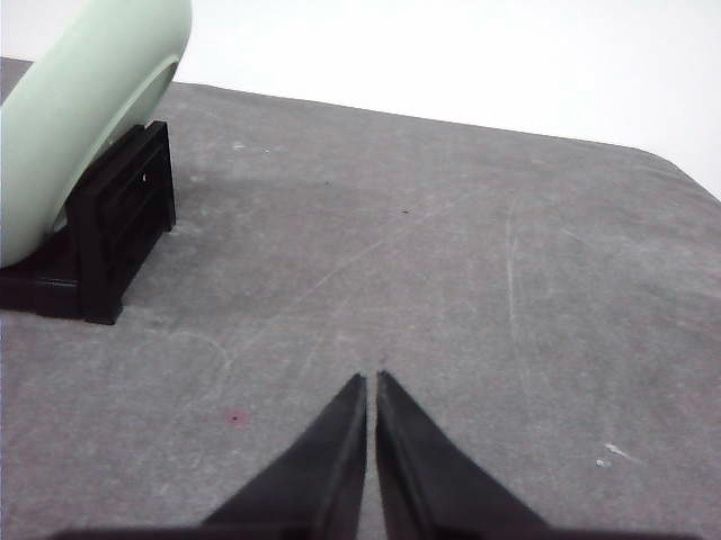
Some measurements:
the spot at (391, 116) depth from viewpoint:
0.67m
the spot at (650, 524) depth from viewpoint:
0.23m
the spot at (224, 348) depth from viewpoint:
0.28m
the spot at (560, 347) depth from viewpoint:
0.32m
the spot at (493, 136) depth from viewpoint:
0.66m
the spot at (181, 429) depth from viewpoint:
0.23m
